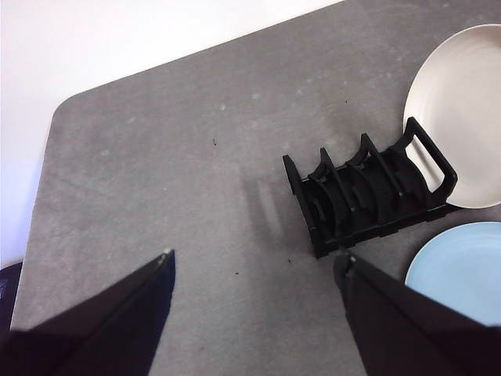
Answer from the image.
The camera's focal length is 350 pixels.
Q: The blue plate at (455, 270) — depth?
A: 41.3 cm
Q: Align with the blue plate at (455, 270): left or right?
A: right
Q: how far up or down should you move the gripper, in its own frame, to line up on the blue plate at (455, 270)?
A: 16.2 cm down
